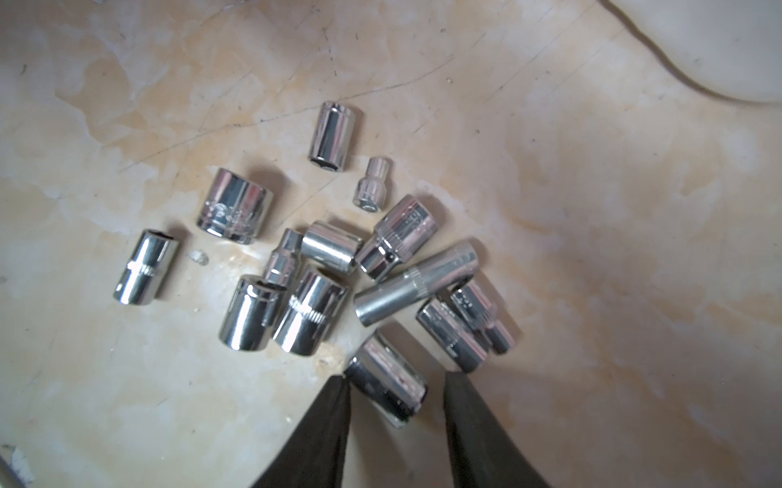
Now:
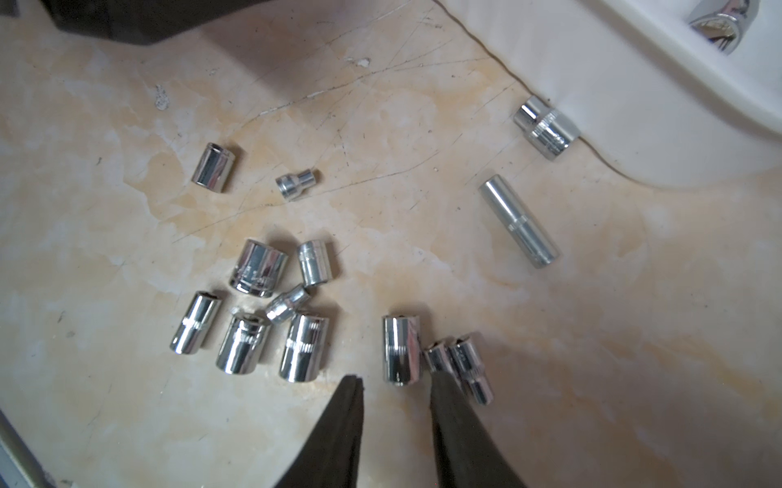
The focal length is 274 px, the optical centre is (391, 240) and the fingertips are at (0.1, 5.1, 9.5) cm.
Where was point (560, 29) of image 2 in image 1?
out of view
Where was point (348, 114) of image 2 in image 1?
[336, 7]
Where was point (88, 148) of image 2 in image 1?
[9, 52]
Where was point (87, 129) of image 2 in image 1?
[7, 28]
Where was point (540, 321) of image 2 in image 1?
[576, 274]
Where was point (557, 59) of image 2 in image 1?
out of view
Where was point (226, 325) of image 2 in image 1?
[187, 272]
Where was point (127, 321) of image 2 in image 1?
[67, 265]
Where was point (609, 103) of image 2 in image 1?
out of view
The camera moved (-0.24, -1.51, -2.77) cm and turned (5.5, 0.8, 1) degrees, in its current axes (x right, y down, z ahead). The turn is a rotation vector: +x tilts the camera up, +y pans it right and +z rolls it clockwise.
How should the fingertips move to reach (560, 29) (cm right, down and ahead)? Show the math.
Same point in image 1: out of view, so can't triangulate
Estimated depth: about 10.6 cm
Right of the camera: about 6.6 cm
Down from the camera: about -7.7 cm
From the fingertips = (right, down, depth) - fingertips = (6.6, -7.7, 10.6) - (0.1, 5.1, 9.5) = (6.5, -12.8, 1.1) cm
Would the fingertips close on that exact spot? no
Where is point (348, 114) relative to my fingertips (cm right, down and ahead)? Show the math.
Same point in image 1: (336, 7)
Lens distortion: small
Corrected for the turn = (336, 7) rotated by (-5.5, -0.8, -1) degrees = (333, 49)
Parallax in y = 49 - 114 = -65 px
Pixels from centre = 49 - 240 = -191 px
Depth = (focal length * move down - pixels from centre * move ahead) / parallax = (274 * (-1.51) - (-191) * (-2.77)) / (-65) = (-413.74 - 529.07) / (-65) = -942.81 / (-65) = 14.5 cm
Right of the camera: about -2.3 cm
Down from the camera: about -6.3 cm
From the fingertips = (right, down, depth) - fingertips = (-2.3, -6.3, 14.5) - (0.1, 5.1, 9.5) = (-2.4, -11.4, 5.0) cm
Would the fingertips close on that exact spot? no
